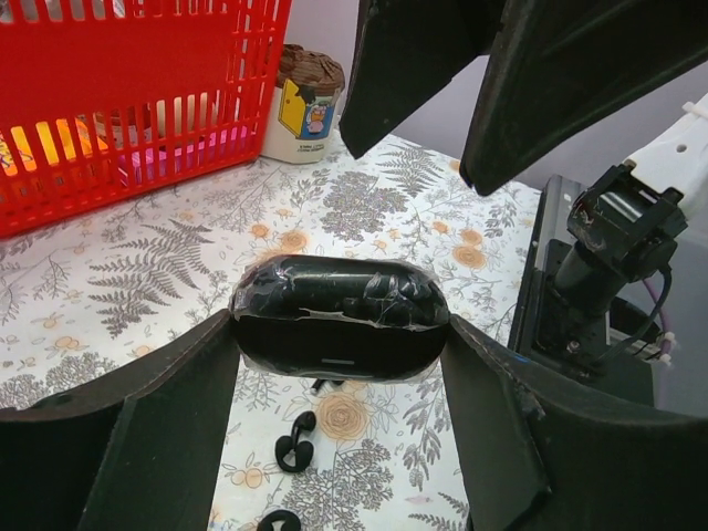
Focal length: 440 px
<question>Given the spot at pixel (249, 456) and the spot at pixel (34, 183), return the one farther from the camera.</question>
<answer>spot at pixel (34, 183)</answer>
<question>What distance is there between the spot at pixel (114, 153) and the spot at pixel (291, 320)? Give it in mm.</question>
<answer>385</answer>
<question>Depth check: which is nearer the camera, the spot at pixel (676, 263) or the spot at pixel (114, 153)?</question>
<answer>spot at pixel (114, 153)</answer>
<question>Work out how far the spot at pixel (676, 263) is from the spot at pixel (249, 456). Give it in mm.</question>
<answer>603</answer>
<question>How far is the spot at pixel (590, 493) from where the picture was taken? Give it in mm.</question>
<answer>61</answer>
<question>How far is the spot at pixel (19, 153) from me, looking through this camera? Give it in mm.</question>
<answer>365</answer>
